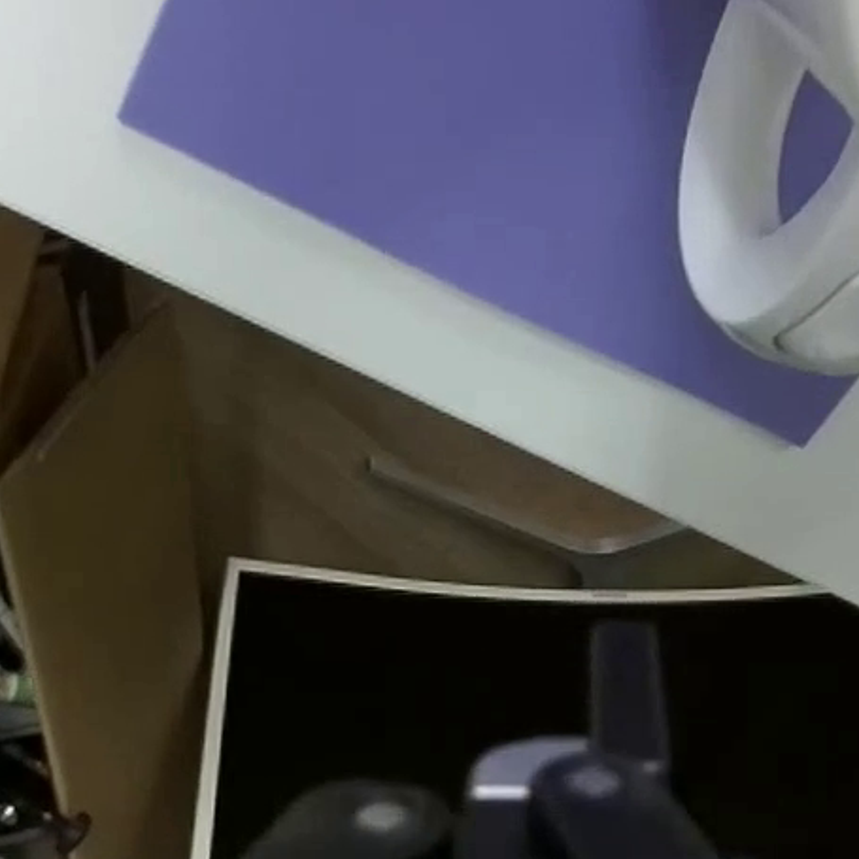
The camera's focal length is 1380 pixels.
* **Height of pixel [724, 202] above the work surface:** 10.3cm.
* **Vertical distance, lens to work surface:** 41.8cm.
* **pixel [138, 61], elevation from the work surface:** 0.0cm.
